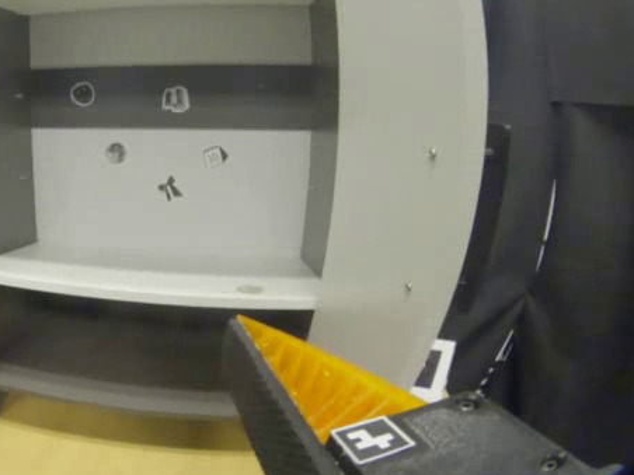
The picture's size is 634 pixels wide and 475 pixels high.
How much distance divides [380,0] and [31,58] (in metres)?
0.682

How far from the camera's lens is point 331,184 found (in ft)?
2.075

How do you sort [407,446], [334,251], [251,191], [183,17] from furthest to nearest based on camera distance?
[251,191] > [183,17] > [334,251] > [407,446]

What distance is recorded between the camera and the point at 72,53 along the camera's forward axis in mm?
665

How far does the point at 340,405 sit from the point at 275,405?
0.017 meters

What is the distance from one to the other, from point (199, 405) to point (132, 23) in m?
0.774

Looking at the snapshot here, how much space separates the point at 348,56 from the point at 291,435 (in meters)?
0.438

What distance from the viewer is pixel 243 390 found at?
139mm

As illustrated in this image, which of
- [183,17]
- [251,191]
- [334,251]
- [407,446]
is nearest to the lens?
[407,446]

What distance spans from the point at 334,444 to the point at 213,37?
79.3cm

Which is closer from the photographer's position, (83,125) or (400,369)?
(400,369)

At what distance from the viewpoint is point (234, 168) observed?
837 millimetres

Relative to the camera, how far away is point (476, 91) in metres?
0.238

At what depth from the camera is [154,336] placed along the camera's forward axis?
0.821m

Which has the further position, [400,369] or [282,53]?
[282,53]

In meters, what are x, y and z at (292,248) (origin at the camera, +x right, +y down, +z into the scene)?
(-0.049, 0.025, 0.918)

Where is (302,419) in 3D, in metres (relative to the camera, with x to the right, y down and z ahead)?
(0.001, 0.051, 0.106)

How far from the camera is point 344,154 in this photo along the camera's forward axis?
0.504 metres

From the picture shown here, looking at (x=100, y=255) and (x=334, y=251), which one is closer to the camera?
(x=334, y=251)

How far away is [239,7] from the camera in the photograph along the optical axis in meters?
0.700

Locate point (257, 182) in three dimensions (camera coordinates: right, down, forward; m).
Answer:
(-0.115, -0.118, 0.857)

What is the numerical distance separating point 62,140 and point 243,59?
391mm

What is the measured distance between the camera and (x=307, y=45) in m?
0.753
